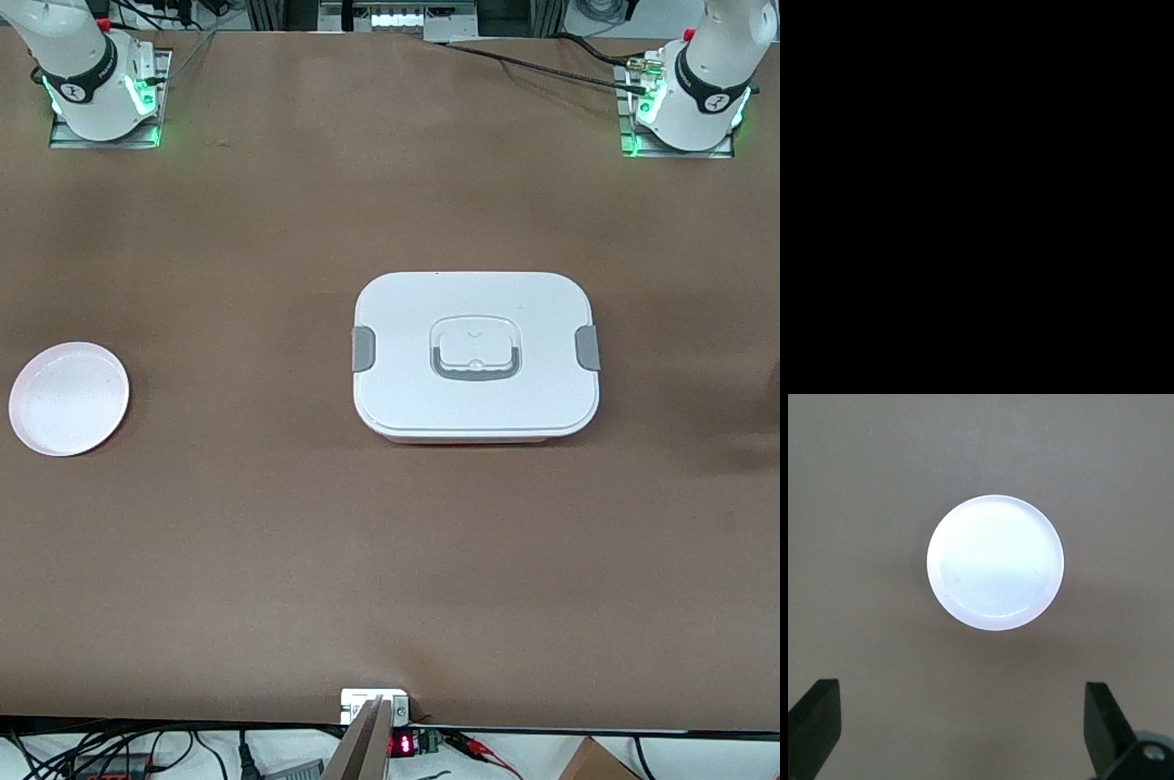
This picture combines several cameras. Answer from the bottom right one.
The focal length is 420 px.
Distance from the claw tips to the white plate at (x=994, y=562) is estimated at 16.4 in.
